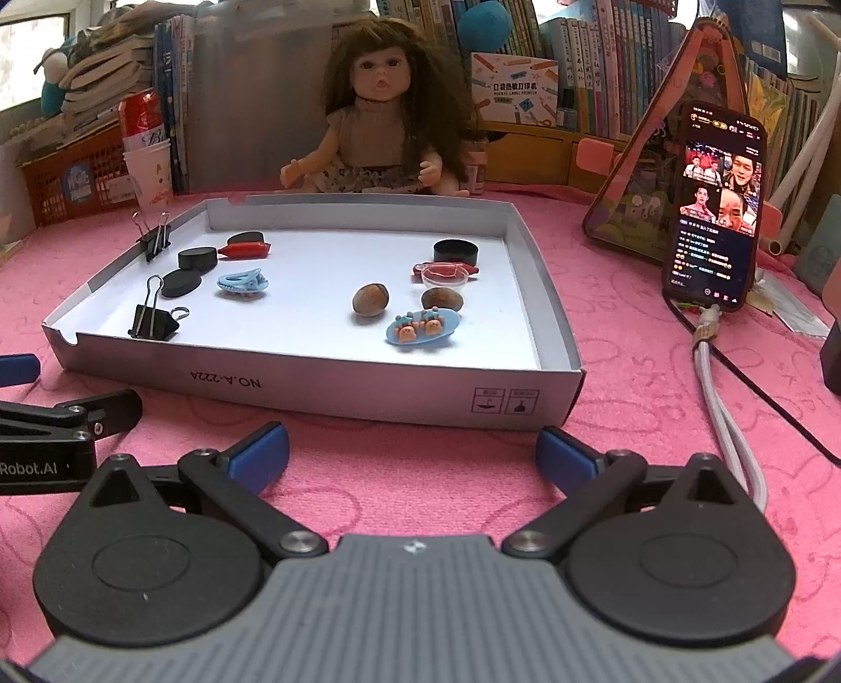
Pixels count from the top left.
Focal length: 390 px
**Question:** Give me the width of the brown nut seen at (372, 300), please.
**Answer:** The width of the brown nut seen at (372, 300) is 2.1 cm.

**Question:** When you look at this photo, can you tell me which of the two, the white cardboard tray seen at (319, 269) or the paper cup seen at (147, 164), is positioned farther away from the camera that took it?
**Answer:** Between the paper cup seen at (147, 164) and the white cardboard tray seen at (319, 269), the one that lies farther from the camera is the paper cup.

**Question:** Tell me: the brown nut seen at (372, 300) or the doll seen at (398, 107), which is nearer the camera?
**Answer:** The brown nut seen at (372, 300) and the doll seen at (398, 107) differ in depth, and the closer of them is the brown nut.

